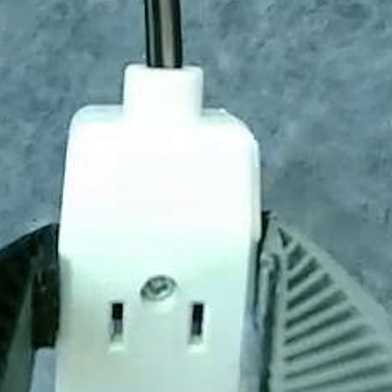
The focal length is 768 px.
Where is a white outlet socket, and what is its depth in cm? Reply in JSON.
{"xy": [161, 166], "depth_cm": 11.8}
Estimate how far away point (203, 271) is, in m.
0.12
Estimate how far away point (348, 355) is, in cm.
9.7
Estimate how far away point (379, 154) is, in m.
0.16
